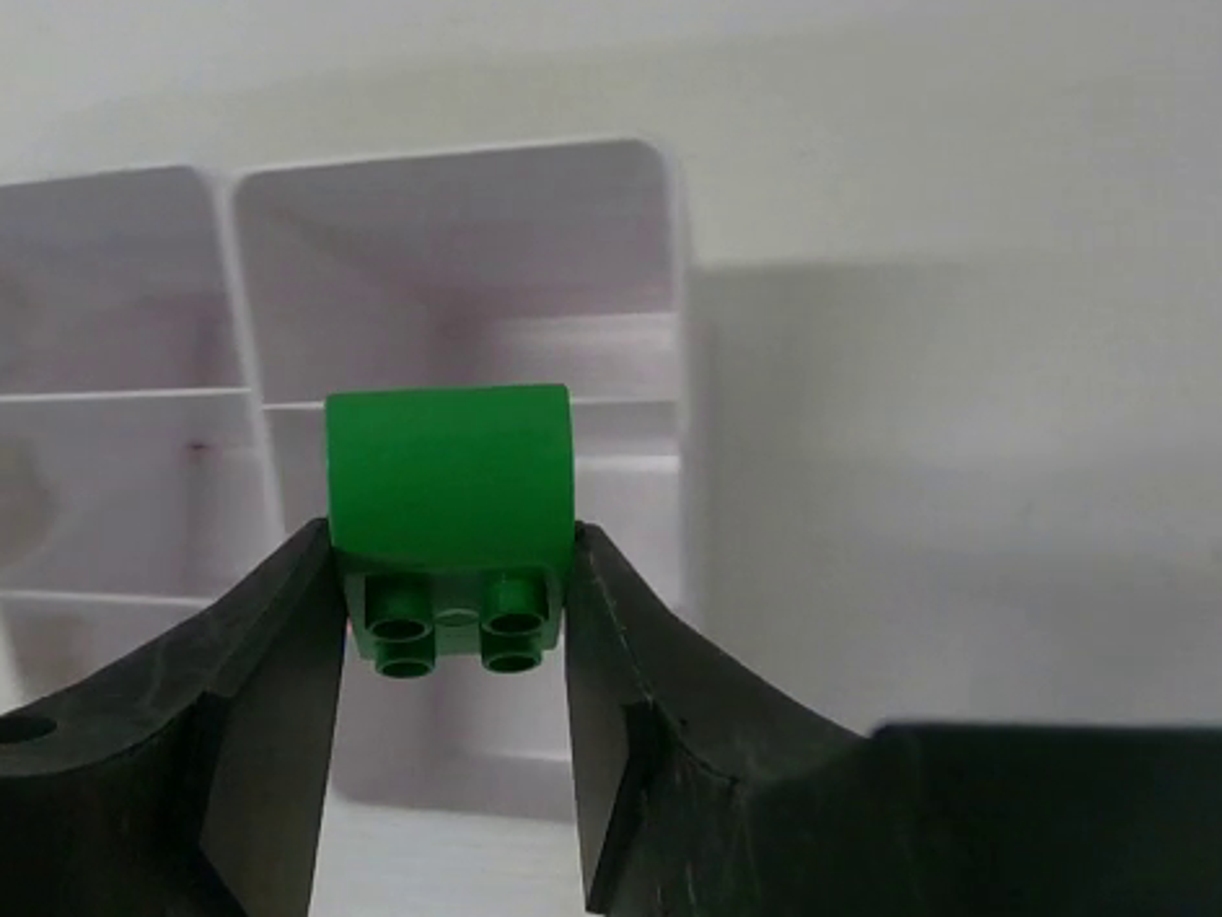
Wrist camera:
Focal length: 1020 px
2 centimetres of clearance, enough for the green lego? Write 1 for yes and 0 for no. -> 0
